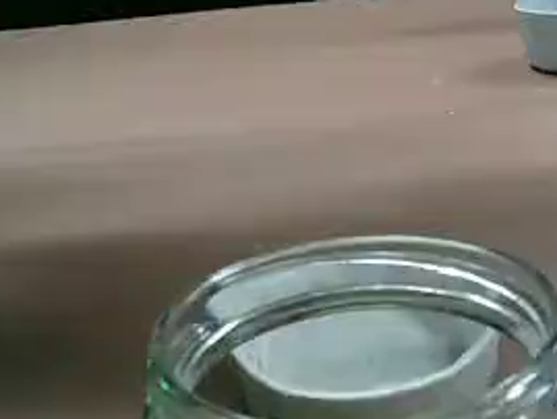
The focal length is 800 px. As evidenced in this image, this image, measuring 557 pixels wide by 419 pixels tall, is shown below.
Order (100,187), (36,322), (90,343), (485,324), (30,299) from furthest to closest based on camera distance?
(100,187) → (30,299) → (36,322) → (90,343) → (485,324)

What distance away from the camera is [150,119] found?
2.063 ft

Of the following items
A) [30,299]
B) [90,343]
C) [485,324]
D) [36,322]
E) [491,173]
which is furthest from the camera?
[491,173]

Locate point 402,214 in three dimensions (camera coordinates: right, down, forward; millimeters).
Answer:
(59, 3, 374)

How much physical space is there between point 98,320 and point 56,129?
342 millimetres

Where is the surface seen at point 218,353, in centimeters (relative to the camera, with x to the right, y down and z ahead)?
(-1.4, 3.4, 19.1)

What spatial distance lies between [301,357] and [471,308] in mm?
48

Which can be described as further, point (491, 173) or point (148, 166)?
point (148, 166)

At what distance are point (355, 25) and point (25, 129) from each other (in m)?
0.445

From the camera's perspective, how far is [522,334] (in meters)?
0.206

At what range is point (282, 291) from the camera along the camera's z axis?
0.209m

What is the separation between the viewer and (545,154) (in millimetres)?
433

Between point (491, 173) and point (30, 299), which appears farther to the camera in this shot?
point (491, 173)

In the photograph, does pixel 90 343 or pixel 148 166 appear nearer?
pixel 90 343

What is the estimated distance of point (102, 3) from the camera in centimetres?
121.4

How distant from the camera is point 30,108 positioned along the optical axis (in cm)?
71.3

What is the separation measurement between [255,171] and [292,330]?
0.275 meters

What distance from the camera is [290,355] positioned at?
0.195m

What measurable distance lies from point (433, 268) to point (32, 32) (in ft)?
3.647

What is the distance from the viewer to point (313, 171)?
0.457 meters

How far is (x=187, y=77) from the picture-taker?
30.10 inches

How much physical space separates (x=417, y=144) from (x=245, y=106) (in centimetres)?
18.7

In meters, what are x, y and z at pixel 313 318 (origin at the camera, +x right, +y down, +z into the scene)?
(0.009, 0.028, 0.205)
